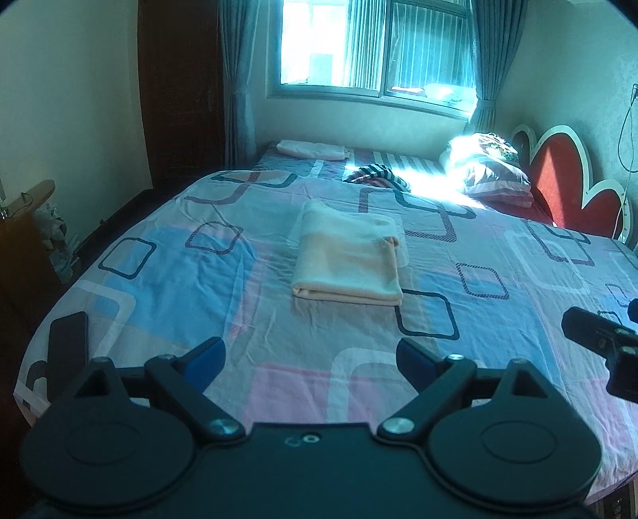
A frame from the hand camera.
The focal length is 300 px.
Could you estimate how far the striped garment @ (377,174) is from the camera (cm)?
around 128 cm

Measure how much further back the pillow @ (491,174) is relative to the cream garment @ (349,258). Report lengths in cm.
around 97 cm

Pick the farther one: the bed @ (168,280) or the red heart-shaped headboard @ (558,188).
the red heart-shaped headboard

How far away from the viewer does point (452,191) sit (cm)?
around 162 cm

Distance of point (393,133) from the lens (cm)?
around 210 cm

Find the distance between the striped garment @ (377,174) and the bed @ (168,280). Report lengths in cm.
around 108 cm

